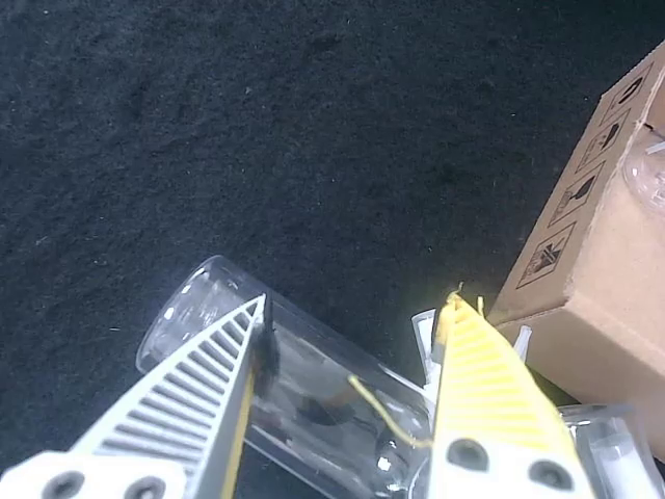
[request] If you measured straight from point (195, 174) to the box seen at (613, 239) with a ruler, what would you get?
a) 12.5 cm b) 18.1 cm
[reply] b
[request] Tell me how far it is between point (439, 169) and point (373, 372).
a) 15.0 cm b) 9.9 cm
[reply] b
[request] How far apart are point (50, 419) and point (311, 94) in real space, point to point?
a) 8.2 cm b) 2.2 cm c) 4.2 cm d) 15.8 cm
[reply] d
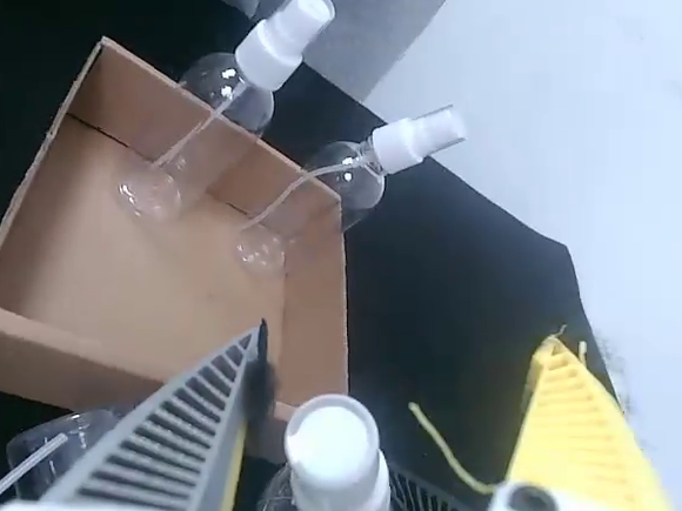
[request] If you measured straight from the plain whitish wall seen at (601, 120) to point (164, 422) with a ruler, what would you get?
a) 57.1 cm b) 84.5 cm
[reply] b
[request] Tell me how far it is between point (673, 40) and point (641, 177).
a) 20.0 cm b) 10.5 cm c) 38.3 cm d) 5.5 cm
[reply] a
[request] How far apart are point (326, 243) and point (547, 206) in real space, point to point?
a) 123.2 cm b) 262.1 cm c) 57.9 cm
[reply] c
